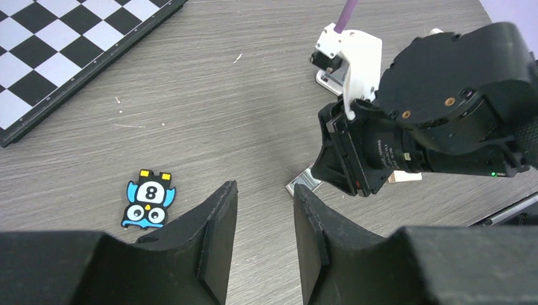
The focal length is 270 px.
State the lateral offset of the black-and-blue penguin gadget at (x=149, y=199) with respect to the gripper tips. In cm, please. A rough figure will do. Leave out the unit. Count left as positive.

+14

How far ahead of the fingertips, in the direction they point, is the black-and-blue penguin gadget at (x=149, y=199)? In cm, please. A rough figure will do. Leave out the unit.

8

